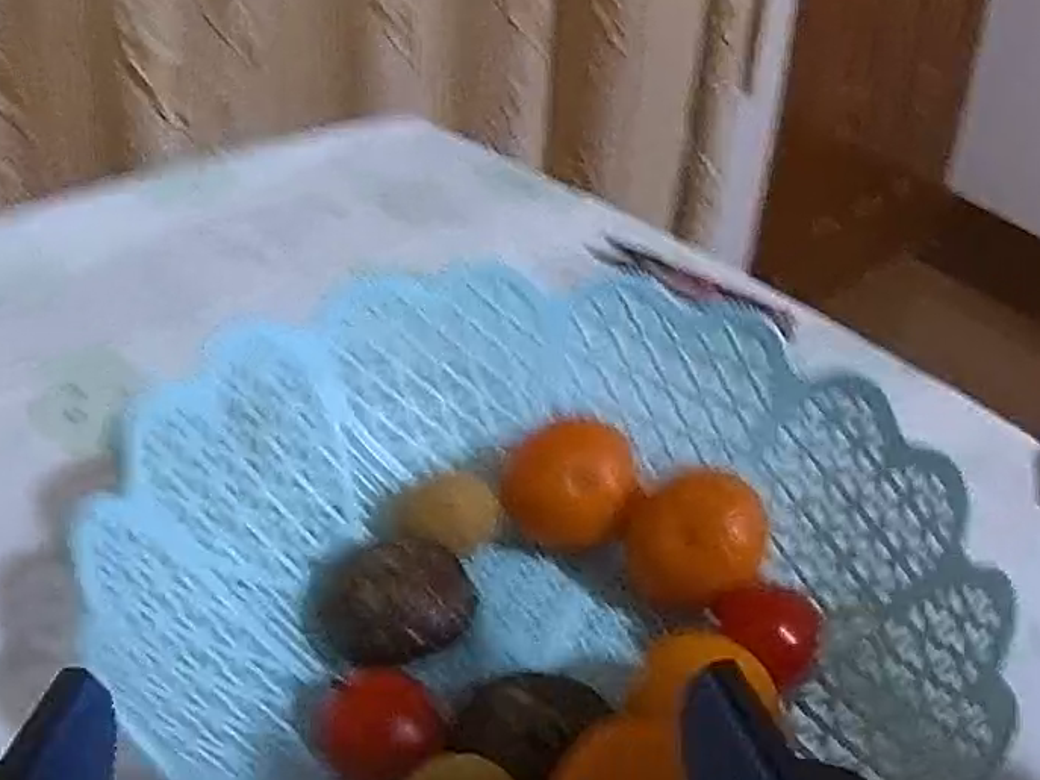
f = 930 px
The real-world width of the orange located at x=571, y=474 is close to 3.5 cm.
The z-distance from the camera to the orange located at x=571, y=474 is 24.6 cm.
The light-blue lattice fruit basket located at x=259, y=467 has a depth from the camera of 25.2 cm.
